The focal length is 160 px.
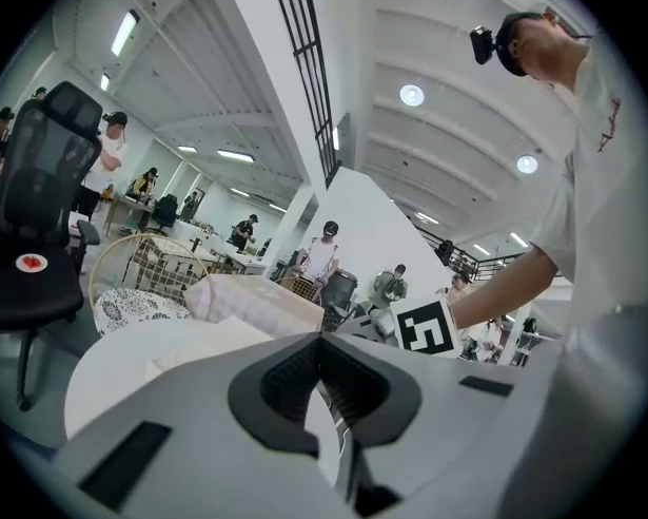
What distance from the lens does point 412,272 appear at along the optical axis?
11.396 feet

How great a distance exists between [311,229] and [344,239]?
0.84 meters

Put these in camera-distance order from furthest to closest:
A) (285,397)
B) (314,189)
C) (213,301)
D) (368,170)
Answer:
1. (368,170)
2. (314,189)
3. (213,301)
4. (285,397)

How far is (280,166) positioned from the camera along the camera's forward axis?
331.0cm

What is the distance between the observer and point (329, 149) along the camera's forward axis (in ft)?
10.96

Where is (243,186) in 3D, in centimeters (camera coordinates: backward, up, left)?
(-508.8, 266.4, 290.7)

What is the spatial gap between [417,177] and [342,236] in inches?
196.39

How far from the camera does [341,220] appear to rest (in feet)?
12.35

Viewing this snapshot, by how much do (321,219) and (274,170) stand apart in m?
1.78

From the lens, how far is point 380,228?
3.65 m

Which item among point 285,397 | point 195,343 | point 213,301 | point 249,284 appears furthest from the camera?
point 249,284

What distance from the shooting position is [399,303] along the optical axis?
0.17m

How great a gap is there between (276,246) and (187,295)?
2384 mm

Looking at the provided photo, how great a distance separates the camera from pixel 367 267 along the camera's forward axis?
3.57 metres

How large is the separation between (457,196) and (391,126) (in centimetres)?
404.4

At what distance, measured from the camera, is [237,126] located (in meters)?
2.15

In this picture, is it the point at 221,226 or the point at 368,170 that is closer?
the point at 221,226

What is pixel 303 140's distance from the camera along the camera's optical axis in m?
2.06

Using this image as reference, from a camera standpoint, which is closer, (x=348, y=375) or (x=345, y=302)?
(x=348, y=375)

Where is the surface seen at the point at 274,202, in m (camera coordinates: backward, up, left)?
(-5.511, 2.123, 1.824)

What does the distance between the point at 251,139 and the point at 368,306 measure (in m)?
3.89

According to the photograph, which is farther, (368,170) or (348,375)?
(368,170)

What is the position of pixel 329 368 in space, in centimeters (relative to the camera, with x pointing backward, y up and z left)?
(-9.0, -6.9, -0.4)
